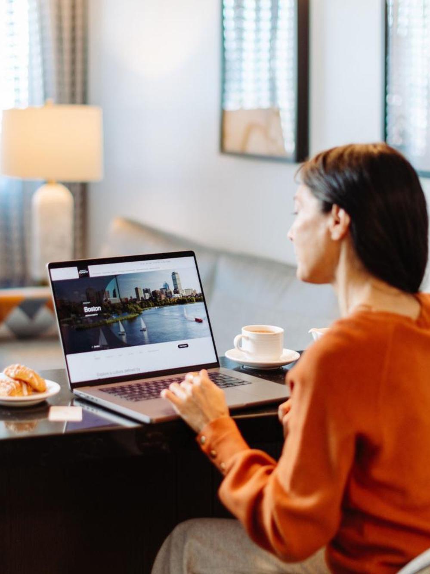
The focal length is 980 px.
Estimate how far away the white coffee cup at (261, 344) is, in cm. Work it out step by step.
Endpoints: (233, 342), (283, 342)
Actual size ≈ 8.7 cm
Apparent size = 283 - 233 = 50 px
Distance = focal length * actual size / apparent size = 980 * 8.7 / 50 = 170.5 cm
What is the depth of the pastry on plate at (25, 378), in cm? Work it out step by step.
Endpoints: (6, 367), (46, 389)
Actual size ≈ 7.0 cm
Apparent size = sqrt((46 - 6)^2 + (389 - 367)^2) = 46 px
Distance = focal length * actual size / apparent size = 980 * 7.0 / 46 = 149.1 cm
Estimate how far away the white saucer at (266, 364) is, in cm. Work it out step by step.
Endpoints: (225, 357), (299, 357)
Actual size ≈ 12.8 cm
Apparent size = 299 - 225 = 74 px
Distance = focal length * actual size / apparent size = 980 * 12.8 / 74 = 169.5 cm
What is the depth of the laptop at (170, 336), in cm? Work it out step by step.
Endpoints: (70, 389), (288, 389)
Actual size ≈ 35.9 cm
Apparent size = 288 - 70 = 218 px
Distance = focal length * actual size / apparent size = 980 * 35.9 / 218 = 161.4 cm
